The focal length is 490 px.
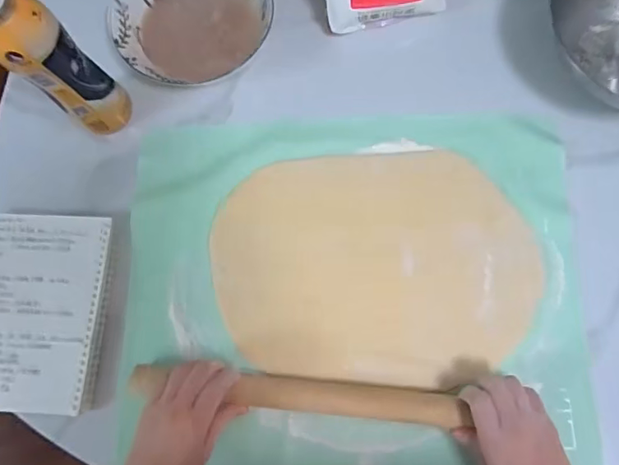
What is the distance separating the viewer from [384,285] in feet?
1.753

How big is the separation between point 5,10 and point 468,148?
1.547ft

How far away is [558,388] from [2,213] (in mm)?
624

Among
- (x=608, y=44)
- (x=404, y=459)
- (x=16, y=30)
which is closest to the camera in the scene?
(x=16, y=30)

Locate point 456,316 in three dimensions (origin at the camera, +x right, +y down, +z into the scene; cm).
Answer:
(15.5, 8.7, 50.5)

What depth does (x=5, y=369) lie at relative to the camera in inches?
20.86

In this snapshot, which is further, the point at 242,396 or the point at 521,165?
the point at 521,165

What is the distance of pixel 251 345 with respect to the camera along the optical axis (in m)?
0.535

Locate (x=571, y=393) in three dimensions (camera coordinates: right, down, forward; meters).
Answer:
(0.267, 0.163, 0.486)

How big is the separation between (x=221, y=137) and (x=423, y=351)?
335mm

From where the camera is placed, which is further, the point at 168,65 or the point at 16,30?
the point at 168,65

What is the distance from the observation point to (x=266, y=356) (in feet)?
1.752

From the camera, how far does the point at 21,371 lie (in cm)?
52.6

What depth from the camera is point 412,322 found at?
51.9 cm

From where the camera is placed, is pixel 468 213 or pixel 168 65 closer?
pixel 468 213

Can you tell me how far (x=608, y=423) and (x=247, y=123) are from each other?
0.493 m

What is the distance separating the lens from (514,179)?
54.7cm

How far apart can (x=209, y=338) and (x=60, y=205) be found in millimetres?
246

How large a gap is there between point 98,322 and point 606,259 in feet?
1.773

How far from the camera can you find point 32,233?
0.563 meters

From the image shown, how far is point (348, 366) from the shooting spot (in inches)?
20.72

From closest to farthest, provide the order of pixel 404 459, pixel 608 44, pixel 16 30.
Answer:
pixel 16 30 → pixel 404 459 → pixel 608 44

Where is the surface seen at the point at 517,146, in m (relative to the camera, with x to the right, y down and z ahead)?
(0.240, -0.099, 0.543)
